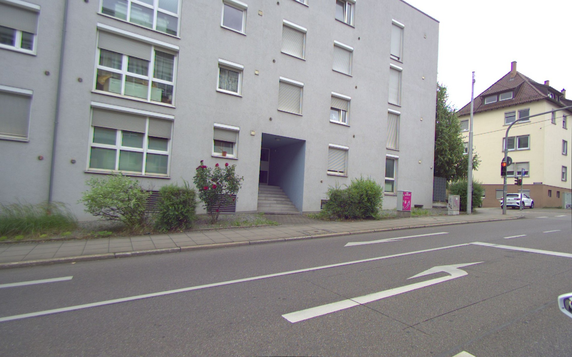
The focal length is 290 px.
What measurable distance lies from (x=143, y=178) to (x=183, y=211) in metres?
2.94

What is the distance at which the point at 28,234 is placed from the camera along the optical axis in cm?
781

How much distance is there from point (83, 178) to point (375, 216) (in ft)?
37.6

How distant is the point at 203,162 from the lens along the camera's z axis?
1235cm

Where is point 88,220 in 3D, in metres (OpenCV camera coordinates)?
(-6.86, 1.30, 10.10)

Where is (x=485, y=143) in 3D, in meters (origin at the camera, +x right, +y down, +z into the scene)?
(24.01, -4.34, 35.67)

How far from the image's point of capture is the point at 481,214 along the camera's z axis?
51.7 ft

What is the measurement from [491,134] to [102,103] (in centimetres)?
3968

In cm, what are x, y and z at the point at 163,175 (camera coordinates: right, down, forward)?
(-489, -21, 1151)

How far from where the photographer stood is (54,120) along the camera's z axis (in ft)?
32.0

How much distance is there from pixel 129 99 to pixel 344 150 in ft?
35.3

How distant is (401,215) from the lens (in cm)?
1446

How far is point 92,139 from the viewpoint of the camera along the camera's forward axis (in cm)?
1062

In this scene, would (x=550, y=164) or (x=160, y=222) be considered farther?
(x=550, y=164)

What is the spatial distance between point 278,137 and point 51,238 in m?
10.0

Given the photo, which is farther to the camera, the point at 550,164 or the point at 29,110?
the point at 550,164

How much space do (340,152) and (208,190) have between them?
329 inches

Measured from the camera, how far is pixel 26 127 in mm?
9558

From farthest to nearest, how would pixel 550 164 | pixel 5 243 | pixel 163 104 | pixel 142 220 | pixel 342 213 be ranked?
pixel 550 164
pixel 342 213
pixel 163 104
pixel 142 220
pixel 5 243

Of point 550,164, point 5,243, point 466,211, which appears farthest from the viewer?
point 550,164

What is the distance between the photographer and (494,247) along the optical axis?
289 inches

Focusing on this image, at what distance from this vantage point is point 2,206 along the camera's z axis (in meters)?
9.18

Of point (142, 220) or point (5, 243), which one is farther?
point (142, 220)
